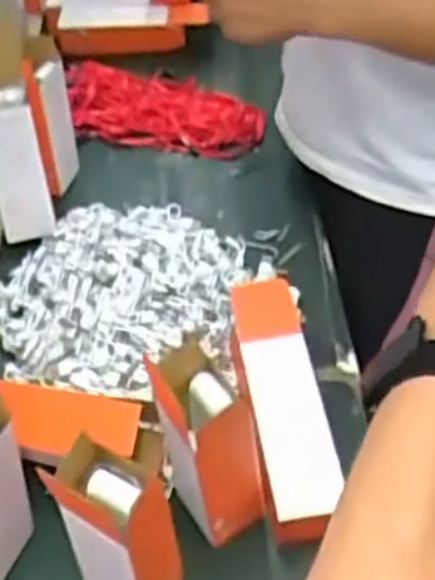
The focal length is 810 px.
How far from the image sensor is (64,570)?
2.483ft

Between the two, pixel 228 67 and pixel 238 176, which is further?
pixel 228 67

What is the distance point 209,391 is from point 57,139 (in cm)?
50.7

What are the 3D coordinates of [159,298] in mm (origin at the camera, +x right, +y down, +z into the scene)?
(-63, 8, 895)

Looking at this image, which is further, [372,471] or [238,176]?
[238,176]

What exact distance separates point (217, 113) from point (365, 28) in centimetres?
44.3

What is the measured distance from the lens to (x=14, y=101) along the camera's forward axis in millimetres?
939

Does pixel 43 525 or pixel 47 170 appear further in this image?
pixel 47 170

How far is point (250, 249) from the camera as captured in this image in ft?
3.380

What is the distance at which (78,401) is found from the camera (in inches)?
28.89

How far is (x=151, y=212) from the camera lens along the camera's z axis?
999mm

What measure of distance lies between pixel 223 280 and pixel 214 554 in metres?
0.293

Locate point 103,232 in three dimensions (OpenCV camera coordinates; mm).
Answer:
(-140, -70, 992)

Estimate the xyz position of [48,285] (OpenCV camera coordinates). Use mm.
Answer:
(-199, -5, 951)

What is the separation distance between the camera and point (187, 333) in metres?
0.866

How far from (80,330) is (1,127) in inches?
10.42

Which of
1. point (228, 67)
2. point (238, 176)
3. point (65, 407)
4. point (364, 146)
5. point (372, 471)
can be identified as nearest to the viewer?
point (372, 471)

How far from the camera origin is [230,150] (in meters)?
1.158

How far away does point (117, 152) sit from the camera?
3.728 ft

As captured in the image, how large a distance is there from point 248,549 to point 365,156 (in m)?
0.449

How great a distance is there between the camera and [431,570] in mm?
277

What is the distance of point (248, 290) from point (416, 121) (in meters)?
0.281

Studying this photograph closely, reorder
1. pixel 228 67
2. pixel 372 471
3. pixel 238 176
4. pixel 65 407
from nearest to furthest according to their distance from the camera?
pixel 372 471 < pixel 65 407 < pixel 238 176 < pixel 228 67
